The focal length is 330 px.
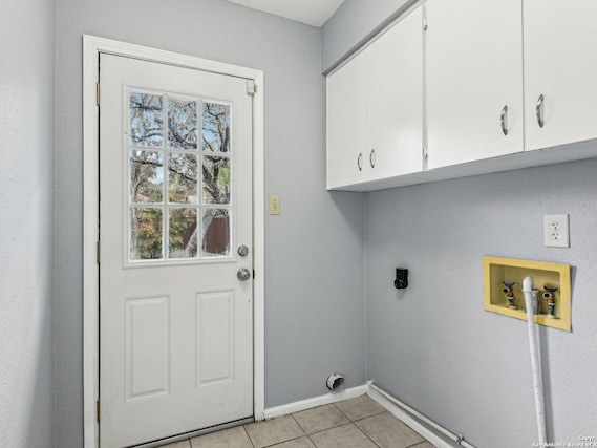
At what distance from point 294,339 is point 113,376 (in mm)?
1007

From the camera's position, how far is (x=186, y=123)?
179 cm

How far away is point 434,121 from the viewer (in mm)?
1389

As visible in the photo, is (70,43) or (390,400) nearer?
(70,43)

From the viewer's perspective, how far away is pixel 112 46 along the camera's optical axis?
1.61 m

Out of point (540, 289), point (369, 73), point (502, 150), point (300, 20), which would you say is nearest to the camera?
point (502, 150)

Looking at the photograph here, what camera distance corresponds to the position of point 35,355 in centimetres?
118

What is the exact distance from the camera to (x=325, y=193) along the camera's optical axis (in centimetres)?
219

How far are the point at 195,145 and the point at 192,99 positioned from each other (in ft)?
0.83

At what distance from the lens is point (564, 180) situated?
1254 mm

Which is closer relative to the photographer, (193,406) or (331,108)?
(193,406)

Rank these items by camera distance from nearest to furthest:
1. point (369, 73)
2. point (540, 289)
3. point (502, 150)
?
point (502, 150)
point (540, 289)
point (369, 73)

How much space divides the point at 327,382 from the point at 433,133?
5.35ft

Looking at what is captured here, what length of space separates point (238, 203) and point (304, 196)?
44 centimetres

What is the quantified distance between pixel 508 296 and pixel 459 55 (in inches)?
39.8

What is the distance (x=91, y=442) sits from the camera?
61.3 inches

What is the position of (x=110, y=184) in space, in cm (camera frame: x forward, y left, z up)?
(162, 94, 20)

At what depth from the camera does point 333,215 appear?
221cm

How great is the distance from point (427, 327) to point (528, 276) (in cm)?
63

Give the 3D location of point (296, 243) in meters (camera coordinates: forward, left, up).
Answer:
(2.09, 0.02, -0.13)

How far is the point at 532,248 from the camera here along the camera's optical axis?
4.44ft

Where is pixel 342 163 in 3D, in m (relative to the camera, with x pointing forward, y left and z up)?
(2.02, -0.26, 0.37)

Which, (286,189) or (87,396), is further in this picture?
(286,189)
